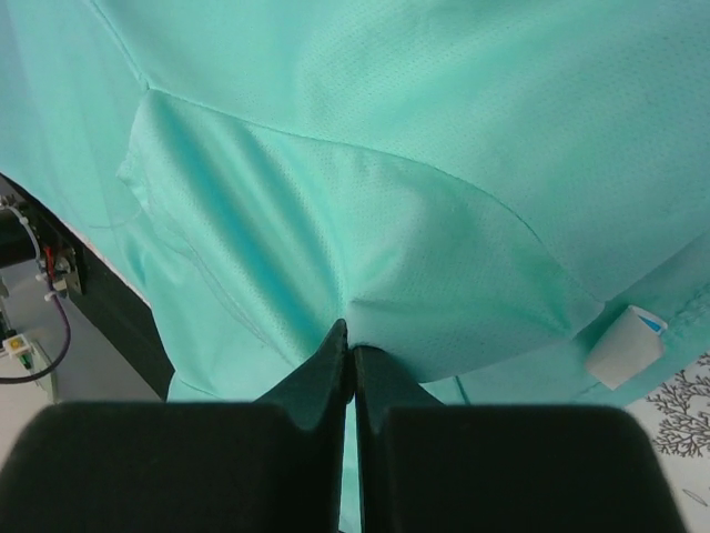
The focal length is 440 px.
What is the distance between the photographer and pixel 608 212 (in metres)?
0.129

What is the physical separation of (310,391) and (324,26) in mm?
138

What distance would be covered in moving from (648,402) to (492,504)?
0.508ft

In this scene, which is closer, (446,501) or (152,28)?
(446,501)

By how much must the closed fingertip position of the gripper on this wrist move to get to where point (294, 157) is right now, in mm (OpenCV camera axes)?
(-25, -69, 41)

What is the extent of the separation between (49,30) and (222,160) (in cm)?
21.8

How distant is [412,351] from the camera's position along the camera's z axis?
0.128 metres

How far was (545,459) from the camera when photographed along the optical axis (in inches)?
1.22

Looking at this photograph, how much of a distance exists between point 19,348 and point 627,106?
3.278ft

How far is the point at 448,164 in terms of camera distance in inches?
5.80

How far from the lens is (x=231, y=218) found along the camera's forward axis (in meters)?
0.219

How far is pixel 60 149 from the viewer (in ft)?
1.196

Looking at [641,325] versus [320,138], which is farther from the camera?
[320,138]

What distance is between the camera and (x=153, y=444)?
0.032 meters

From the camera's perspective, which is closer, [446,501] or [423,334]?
[446,501]

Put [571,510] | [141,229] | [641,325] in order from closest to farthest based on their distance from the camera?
[571,510]
[641,325]
[141,229]

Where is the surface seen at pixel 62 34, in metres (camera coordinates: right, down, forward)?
(-0.205, -0.165, 0.302)

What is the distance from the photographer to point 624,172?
0.124m

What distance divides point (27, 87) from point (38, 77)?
25mm

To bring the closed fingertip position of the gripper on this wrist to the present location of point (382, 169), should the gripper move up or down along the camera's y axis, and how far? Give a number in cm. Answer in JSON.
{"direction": "up", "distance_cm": 5.7}

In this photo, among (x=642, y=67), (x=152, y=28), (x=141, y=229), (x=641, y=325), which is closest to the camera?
(x=642, y=67)

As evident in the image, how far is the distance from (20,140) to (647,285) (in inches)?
19.55

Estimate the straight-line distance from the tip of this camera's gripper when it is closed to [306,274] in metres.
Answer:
0.061

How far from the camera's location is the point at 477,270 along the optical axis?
0.137 meters

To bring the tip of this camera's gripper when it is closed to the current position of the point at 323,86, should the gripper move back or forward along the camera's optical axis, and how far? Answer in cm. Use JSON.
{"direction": "forward", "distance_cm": 2.0}

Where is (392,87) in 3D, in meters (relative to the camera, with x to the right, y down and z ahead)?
(0.013, -0.065, 0.153)

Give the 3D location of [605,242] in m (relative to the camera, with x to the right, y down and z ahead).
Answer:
(0.076, -0.009, 0.132)
